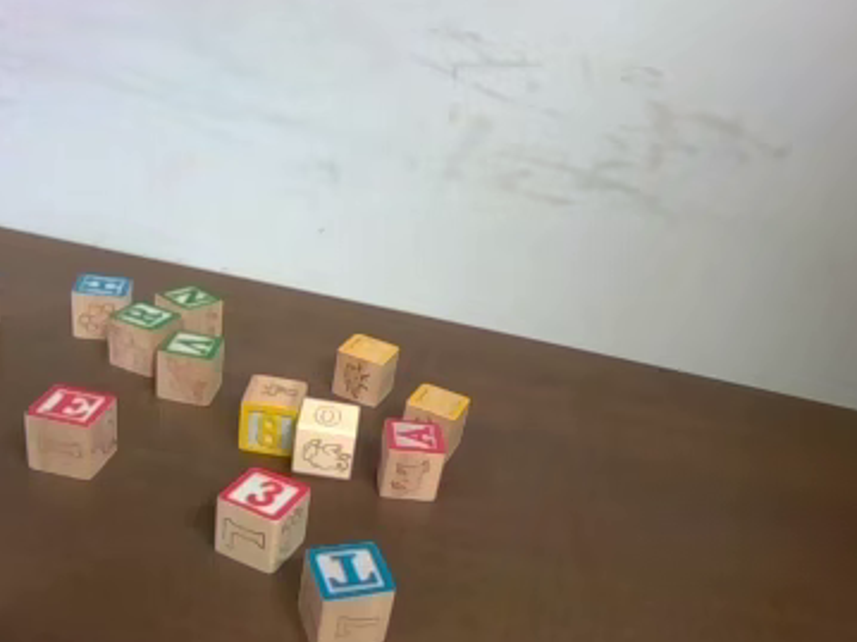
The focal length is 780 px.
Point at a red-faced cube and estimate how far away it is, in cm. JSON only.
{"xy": [70, 418], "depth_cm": 35.2}
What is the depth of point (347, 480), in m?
0.413
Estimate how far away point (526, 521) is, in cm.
41.7
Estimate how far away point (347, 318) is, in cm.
58.5
